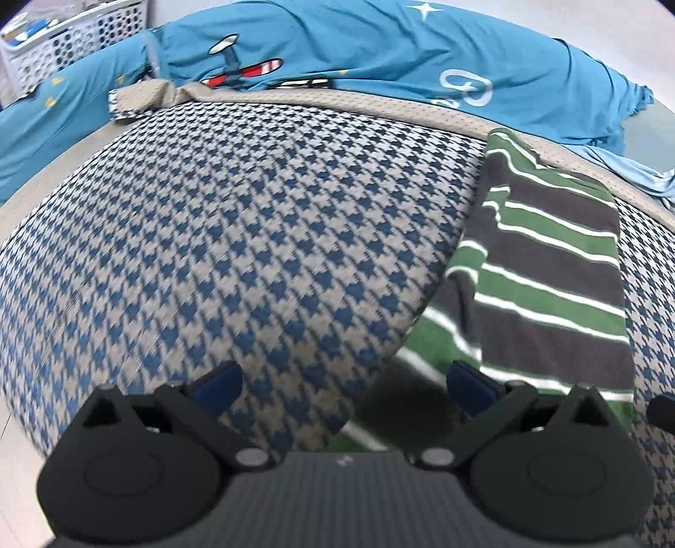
The 3D distance between point (166, 157) and point (114, 95) comes to 258 millimetres.
The photo places point (144, 388) at a depth of 160 millimetres.
The z-distance from the camera to point (137, 318) is 189 millimetres.
As far as I can tell, point (117, 149) is 340 millimetres from the camera.
Of point (284, 355) and point (166, 157), the shallower in depth is point (284, 355).
